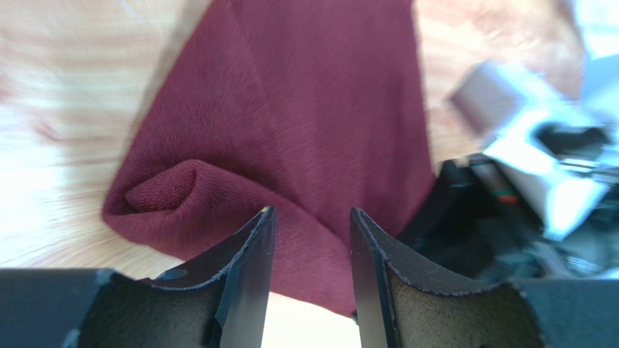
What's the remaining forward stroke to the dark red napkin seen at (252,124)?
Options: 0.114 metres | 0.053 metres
0.053 metres
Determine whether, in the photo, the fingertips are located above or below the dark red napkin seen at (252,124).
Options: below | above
below
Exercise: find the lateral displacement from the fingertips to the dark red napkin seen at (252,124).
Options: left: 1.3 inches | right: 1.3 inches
left: 1.3 inches
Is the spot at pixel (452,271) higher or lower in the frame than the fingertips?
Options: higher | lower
lower
